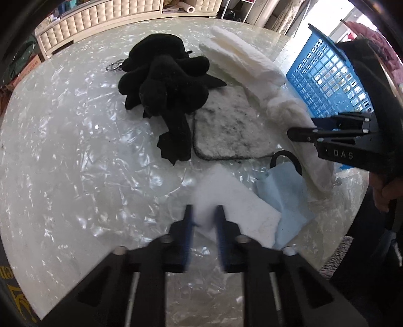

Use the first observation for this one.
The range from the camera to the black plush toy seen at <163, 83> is 11.5 cm.
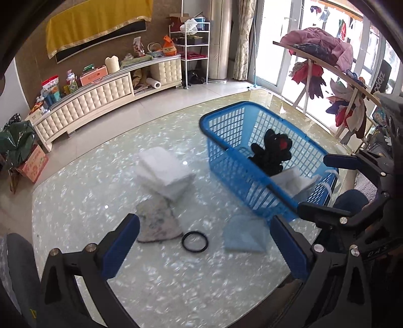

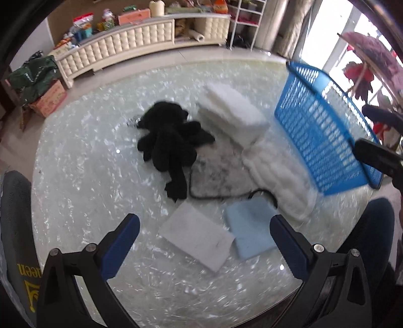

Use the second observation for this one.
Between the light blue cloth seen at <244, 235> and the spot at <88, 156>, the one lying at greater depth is the spot at <88, 156>.
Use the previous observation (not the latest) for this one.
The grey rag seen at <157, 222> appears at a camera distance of 27.2 cm.
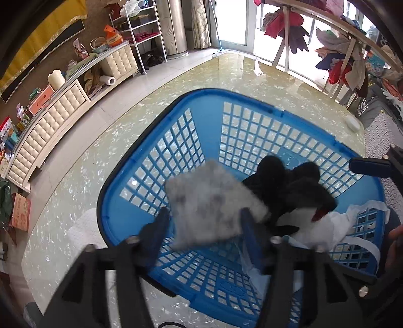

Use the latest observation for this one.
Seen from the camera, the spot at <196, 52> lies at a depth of 144.8 cm.
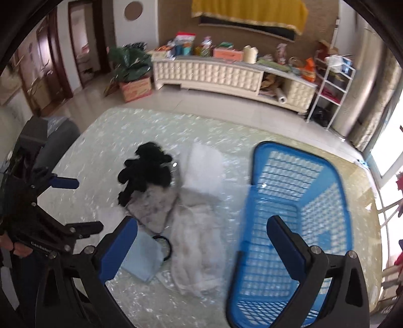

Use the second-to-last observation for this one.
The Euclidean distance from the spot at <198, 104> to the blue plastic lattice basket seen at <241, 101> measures 4.4 cm.
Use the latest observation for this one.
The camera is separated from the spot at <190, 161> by 28.8 cm.
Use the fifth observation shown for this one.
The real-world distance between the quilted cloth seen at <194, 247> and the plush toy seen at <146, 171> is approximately 16.7 cm.
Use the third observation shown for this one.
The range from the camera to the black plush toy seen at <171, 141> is 20.3 cm.
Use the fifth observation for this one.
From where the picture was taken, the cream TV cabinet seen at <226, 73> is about 125.0 cm away.
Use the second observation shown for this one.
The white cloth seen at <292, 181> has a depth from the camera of 25.1 cm.
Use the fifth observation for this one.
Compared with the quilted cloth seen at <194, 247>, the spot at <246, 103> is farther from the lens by 117.0 cm.
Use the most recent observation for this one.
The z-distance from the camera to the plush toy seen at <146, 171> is 28.7 cm.
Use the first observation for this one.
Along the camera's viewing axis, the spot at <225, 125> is 16.1 cm out.
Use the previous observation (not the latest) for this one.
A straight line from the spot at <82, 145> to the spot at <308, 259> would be 129.0 cm long.
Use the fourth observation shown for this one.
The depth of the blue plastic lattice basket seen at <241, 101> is 13.9 cm.
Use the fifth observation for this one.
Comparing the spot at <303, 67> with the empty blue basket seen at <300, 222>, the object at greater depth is the spot at <303, 67>.
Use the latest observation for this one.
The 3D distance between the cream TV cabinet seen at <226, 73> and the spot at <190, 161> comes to 135.6 cm.
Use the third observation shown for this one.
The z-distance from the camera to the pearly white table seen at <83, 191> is 20.3 cm.
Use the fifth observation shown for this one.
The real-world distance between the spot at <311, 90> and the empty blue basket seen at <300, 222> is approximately 152.7 cm.
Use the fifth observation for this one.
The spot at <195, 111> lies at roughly 125.5 cm from the camera.
